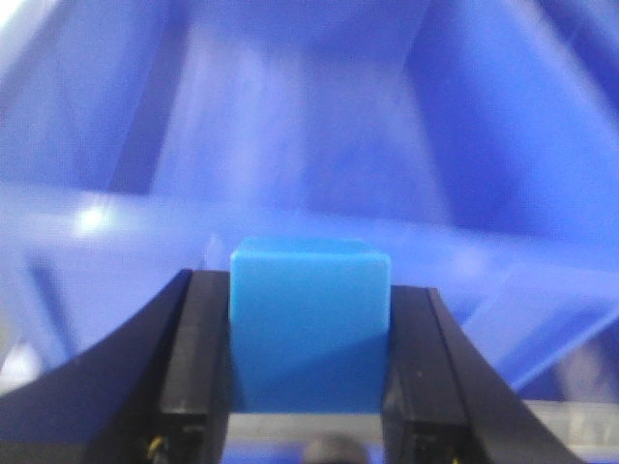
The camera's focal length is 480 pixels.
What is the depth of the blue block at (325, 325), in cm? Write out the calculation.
Real size ≈ 3.2 cm
Endpoints: (231, 324), (387, 327)
Apparent size = √((387 - 231)² + (327 - 324)²) = 156 px
Distance from the camera = focal length × real size / apparent size = 480 × 3.2 / 156 = 9.8 cm
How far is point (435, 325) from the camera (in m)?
0.098
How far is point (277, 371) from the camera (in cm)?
10.1
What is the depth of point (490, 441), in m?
0.065
